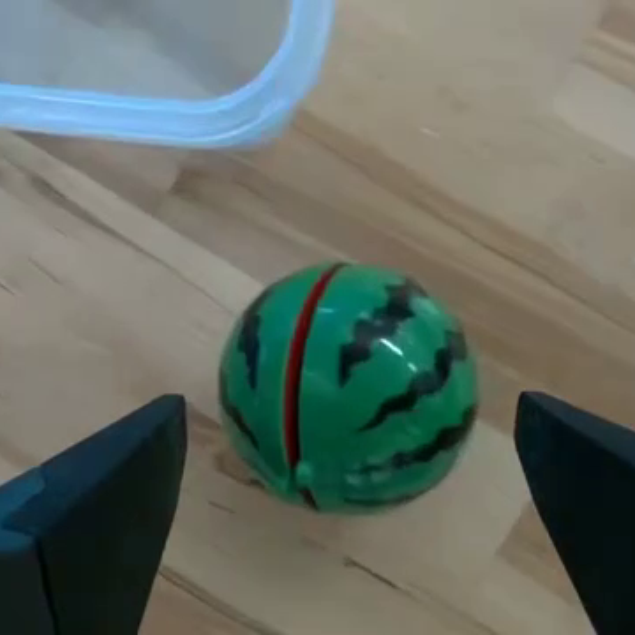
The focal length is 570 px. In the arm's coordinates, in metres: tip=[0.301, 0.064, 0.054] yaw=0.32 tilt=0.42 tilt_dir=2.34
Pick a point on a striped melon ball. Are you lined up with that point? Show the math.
Striped melon ball: pixel (344, 383)
Where the gripper would land: (358, 411)
Offset right in the image ≈ -0.003 m
Offset up in the image ≈ 0.006 m
Image right, in the arm's axes = (cos(yaw), sin(yaw)) = (cos(0.32), sin(0.32)) = (0.949, 0.315)
Image up, in the arm's axes = (-sin(yaw), cos(yaw)) = (-0.315, 0.949)
Move = offset right × image right + offset up × image up = -0.003 × (0.949, 0.315) + 0.006 × (-0.315, 0.949) = (-0.005, 0.005) m
Goal = tip + move = (0.301, 0.064) + (-0.005, 0.005) = (0.296, 0.069) m
Length of the move = √((-0.005)² + 0.005²) = 0.007 m
Lined up (within 0.02 m)? 0.007 < 0.02, so yes
